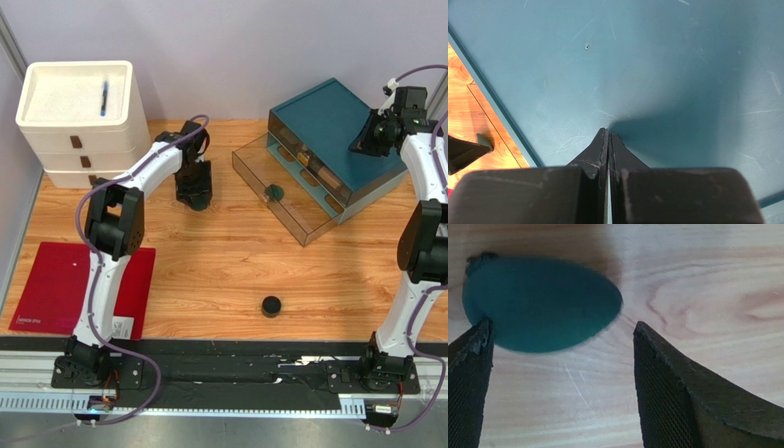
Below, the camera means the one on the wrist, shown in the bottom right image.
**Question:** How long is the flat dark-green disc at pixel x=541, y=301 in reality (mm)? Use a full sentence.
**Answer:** Tip to tip, the flat dark-green disc at pixel x=541, y=301 measures about 54 millimeters.

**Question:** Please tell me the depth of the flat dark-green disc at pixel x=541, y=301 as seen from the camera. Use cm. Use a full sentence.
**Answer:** Seen from the camera, the flat dark-green disc at pixel x=541, y=301 lies at a depth of 14.1 centimeters.

